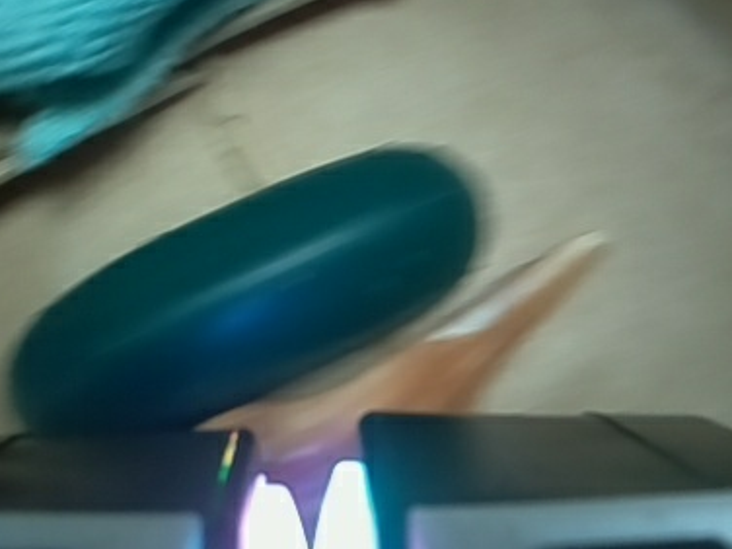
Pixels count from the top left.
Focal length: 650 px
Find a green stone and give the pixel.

(254, 285)

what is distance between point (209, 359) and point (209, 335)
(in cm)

0.3 centimetres

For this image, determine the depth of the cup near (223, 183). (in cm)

I'd need a view that shows the cup, and this one doesn't.

